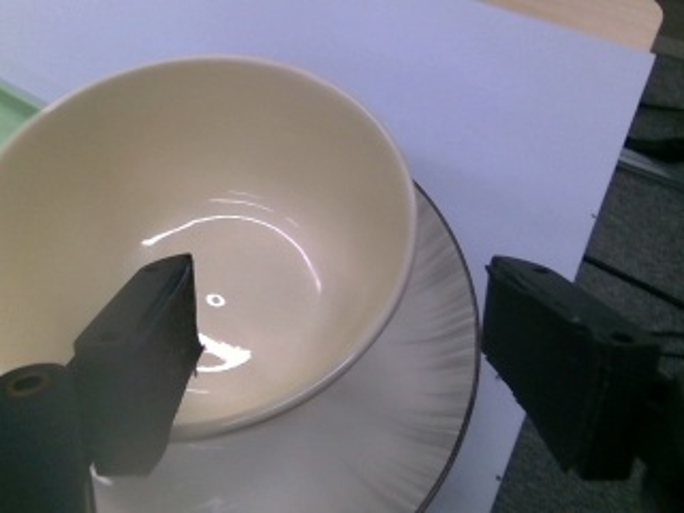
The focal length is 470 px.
> What's nearer the camera in this picture, the cream bowl at (178, 227) or the point at (195, 467)?
Pretty sure it's the point at (195, 467).
> The point at (291, 163): more than 0.4 m from the lens or not?
Nope.
> Give me the depth of the point at (131, 253).
Maybe 0.169 m.
